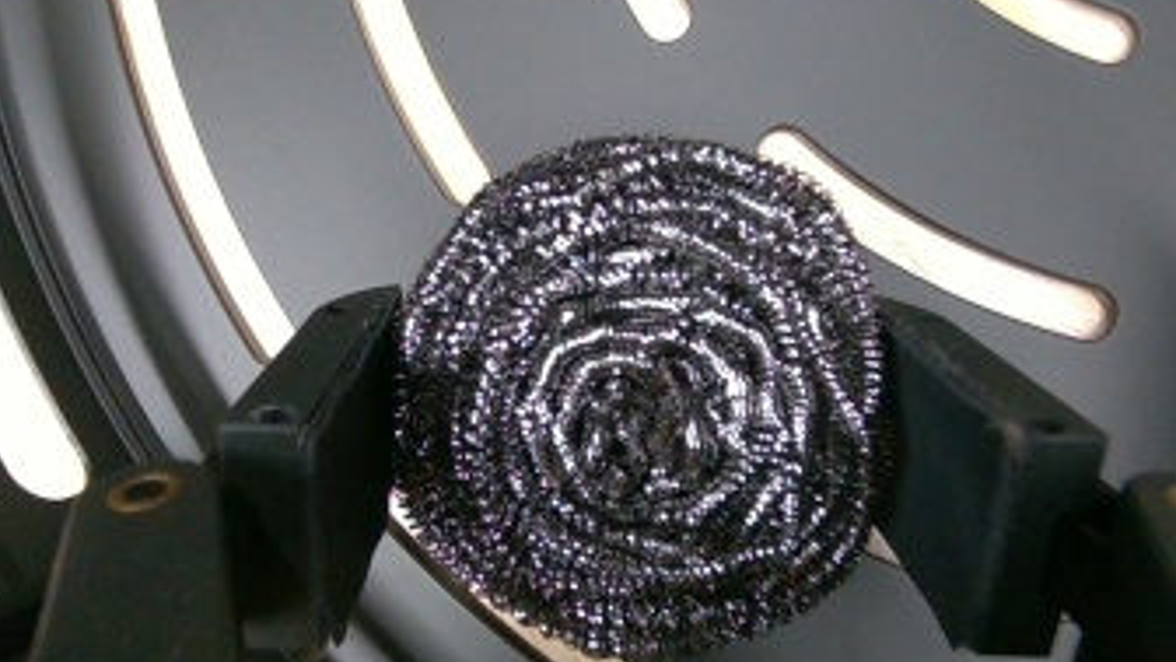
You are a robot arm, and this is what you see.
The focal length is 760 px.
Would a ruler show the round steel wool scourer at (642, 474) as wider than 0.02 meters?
yes

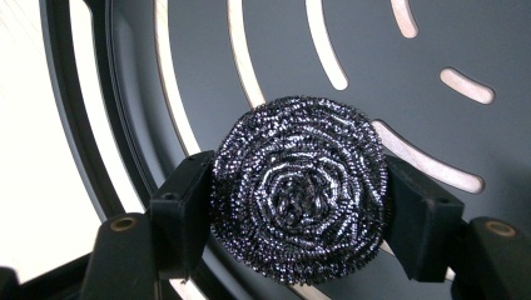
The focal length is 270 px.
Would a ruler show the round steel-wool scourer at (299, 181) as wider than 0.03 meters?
yes

